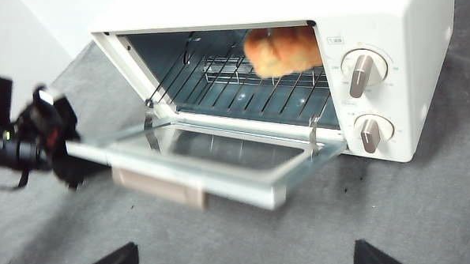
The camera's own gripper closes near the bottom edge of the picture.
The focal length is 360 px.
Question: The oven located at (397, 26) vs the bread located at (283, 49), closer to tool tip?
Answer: Closest is the oven.

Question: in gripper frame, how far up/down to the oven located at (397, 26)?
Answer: You'd move 7.3 cm up.

